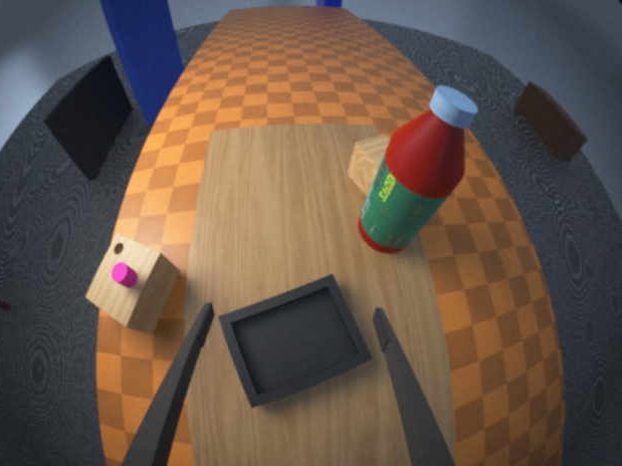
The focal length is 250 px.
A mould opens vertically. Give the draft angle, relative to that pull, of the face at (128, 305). 89°
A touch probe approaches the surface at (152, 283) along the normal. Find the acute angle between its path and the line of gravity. 89°
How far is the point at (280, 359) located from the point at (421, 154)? 190 mm
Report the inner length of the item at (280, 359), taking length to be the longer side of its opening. 91 mm
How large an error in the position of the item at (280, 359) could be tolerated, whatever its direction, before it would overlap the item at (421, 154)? 56 mm
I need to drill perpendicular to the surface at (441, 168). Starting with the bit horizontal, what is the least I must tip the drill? 30°
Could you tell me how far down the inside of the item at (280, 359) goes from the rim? 8 mm
